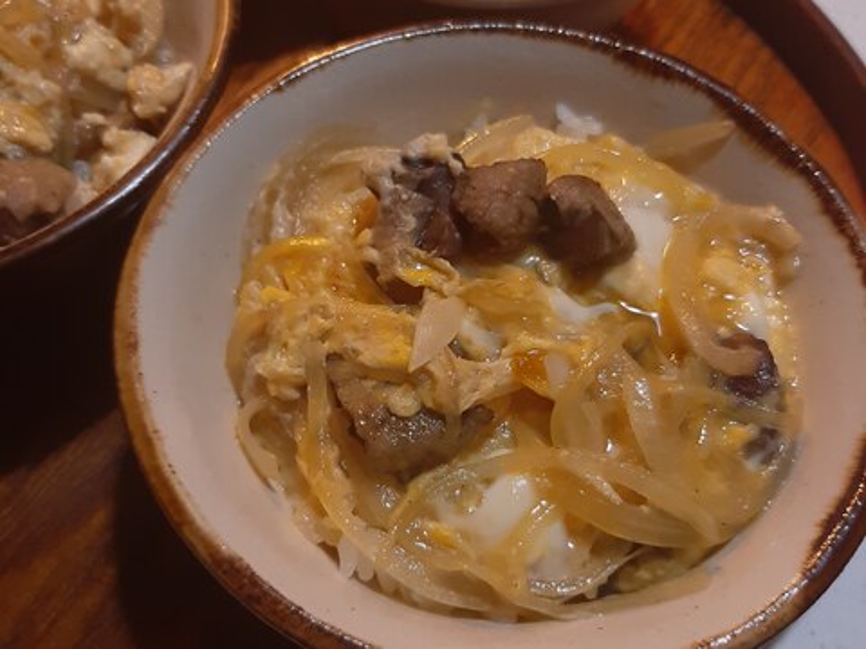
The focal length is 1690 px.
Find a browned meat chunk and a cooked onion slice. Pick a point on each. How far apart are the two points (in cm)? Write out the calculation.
Browned meat chunk: pixel (396, 429), depth: about 31.9 cm
Cooked onion slice: pixel (690, 143), depth: about 37.0 cm
Offset in the image plane: about 8.7 cm
Depth offset = 37.0 - 31.9 = 5.1 cm
Straight-line distance = sqrt(offset in the image plane^2 + depth offset^2) = sqrt(8.7^2 + 5.1^2) = 10.1 cm
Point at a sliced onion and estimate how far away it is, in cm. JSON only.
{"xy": [693, 309], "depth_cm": 34.2}
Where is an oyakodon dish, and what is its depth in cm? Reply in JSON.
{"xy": [515, 361], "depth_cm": 32.9}
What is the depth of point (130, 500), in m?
0.361
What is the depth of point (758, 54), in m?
0.429
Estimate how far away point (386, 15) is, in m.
0.414
